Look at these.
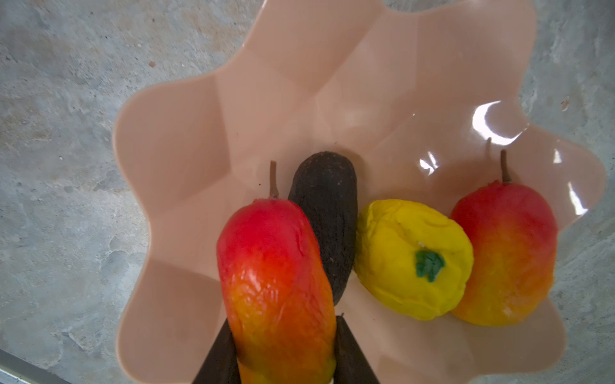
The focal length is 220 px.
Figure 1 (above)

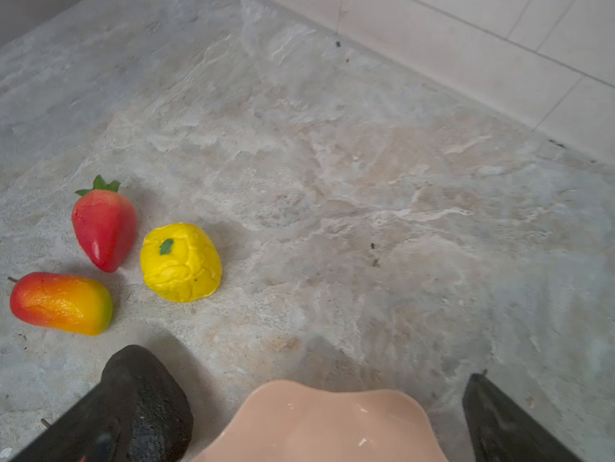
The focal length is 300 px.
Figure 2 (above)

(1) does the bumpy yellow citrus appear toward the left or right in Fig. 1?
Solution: Right.
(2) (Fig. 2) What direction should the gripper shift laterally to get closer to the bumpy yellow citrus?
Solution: Left.
